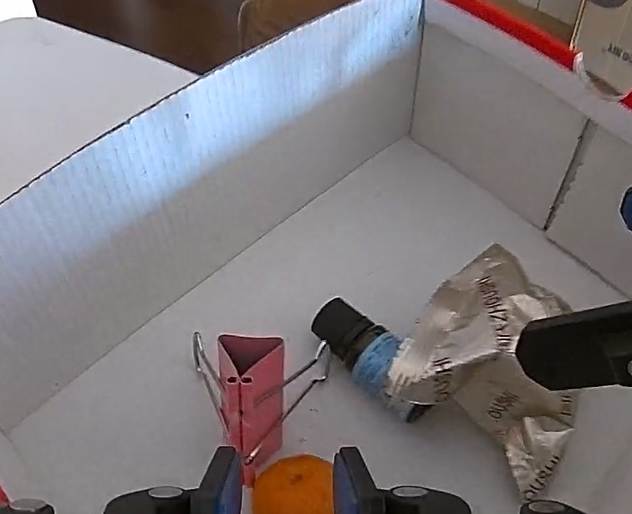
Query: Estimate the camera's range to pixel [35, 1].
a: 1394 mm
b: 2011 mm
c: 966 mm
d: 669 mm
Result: b
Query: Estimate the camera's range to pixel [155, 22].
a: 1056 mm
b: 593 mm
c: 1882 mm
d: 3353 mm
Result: c
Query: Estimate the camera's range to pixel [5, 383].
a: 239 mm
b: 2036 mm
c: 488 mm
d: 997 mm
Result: a
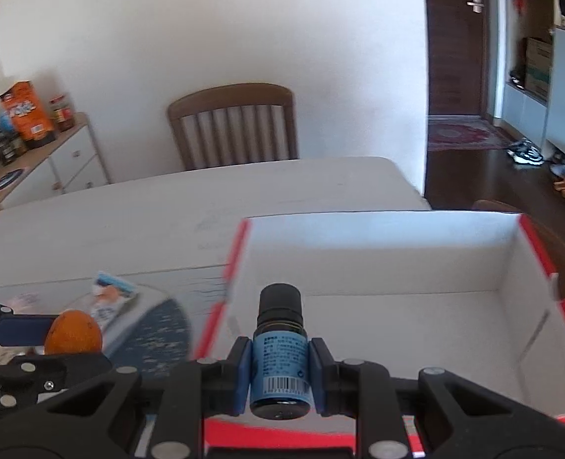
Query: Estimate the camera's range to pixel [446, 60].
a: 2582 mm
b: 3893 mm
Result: a
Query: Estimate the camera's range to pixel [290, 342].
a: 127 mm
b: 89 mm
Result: a
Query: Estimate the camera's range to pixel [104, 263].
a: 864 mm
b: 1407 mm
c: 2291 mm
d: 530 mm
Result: d
